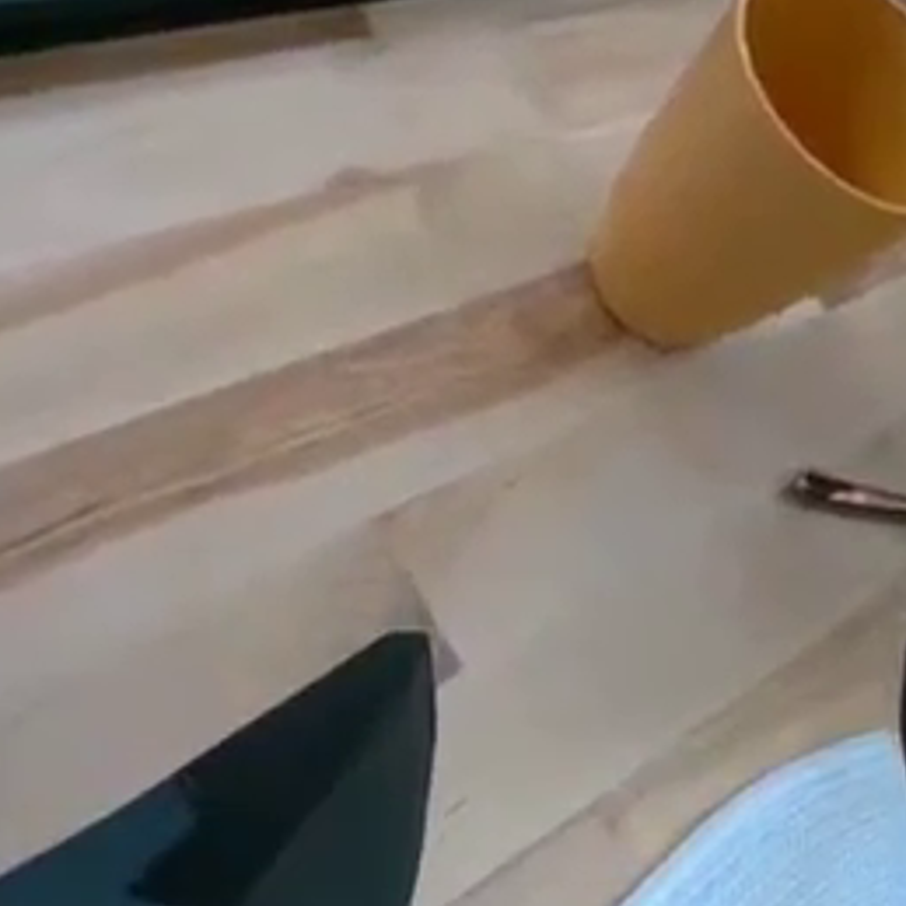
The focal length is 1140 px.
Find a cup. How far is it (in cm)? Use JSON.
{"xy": [816, 50], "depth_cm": 32.0}
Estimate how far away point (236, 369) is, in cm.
29.3
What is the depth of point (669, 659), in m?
0.323
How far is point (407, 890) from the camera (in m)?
0.095
